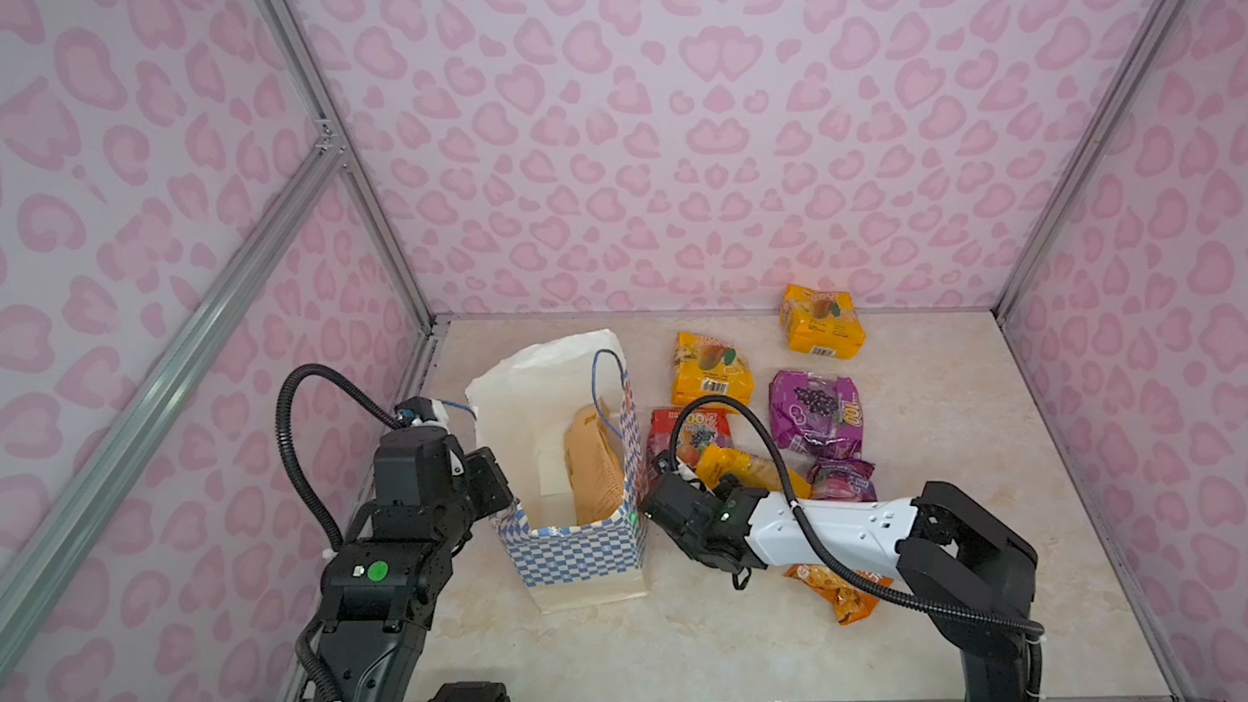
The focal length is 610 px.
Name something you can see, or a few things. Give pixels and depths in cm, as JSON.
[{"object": "yellow snack bag", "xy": [815, 321], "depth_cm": 110.7}, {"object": "aluminium diagonal frame bar", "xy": [87, 508], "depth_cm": 53.2}, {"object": "purple snack bag", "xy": [816, 415], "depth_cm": 99.9}]
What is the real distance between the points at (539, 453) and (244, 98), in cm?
63.0
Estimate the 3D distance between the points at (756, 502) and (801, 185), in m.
0.62
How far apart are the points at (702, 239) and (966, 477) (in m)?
0.62
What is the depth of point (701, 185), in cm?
104.6
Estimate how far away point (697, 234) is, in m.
1.12
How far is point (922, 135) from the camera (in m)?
0.98
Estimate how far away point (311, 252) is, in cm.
91.8
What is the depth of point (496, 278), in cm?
119.0
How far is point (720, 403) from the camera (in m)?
0.75
